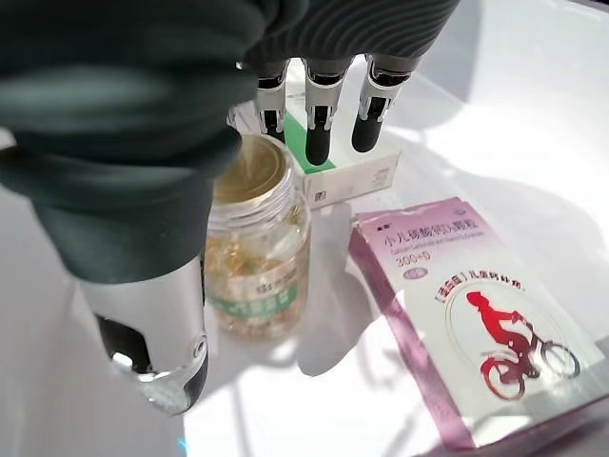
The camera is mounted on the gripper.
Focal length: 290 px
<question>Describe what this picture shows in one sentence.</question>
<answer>A dark robotic hand with metallic, black-tipped fingers reaches over a clear jar with a gold lid, next to a pink and white box with a red cyclist on it and a white and green box, all on a white surface.</answer>
<question>Pixel (x=249, y=419) vs pixel (x=188, y=298): how much deeper into the scene is the first? I need it in centimeters. No need to be exact.</question>
<answer>about 8 cm</answer>
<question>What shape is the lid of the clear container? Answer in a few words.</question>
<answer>Round and flat</answer>
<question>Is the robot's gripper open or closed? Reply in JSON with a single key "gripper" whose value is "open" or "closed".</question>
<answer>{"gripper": "open"}</answer>
<question>What's the distance to pixel (x=579, y=407) from the camera position? I need it in centimeters. No need to be exact.</question>
<answer>about 13 cm</answer>
